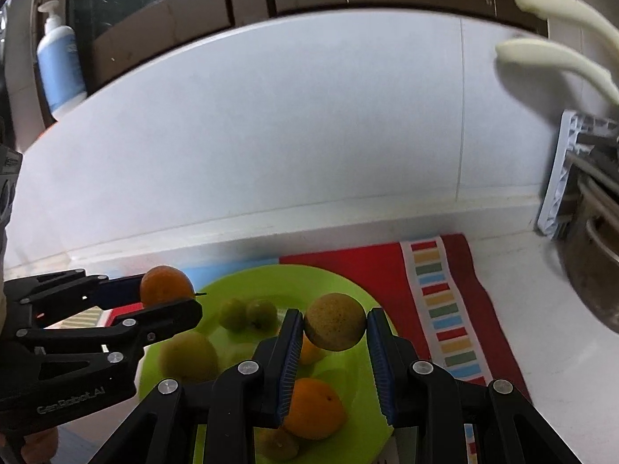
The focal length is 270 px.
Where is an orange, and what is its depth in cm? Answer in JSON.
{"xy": [165, 284], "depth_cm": 13.5}
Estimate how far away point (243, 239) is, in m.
0.28
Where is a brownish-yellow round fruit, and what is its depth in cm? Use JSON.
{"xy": [335, 322], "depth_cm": 11.0}
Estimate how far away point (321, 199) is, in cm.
27.6
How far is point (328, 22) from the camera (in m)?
0.17
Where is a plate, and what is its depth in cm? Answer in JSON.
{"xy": [375, 447], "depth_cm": 12.9}
